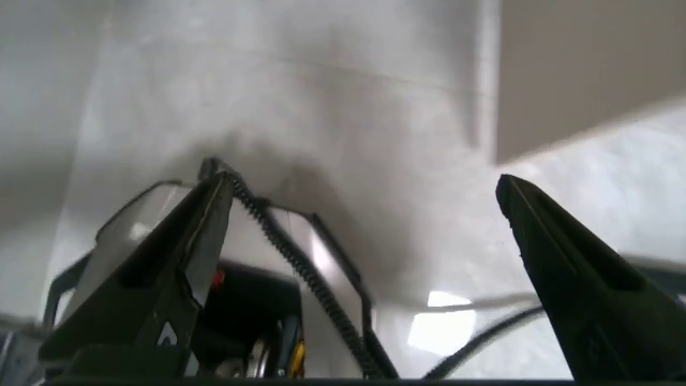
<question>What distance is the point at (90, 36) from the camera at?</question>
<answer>787 millimetres</answer>
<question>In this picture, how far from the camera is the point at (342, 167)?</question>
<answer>689 millimetres</answer>
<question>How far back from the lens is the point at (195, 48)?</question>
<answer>744 millimetres</answer>
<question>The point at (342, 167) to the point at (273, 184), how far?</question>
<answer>144 millimetres</answer>
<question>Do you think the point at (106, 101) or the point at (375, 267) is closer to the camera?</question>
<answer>The point at (375, 267)</answer>
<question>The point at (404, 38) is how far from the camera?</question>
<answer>667 millimetres</answer>
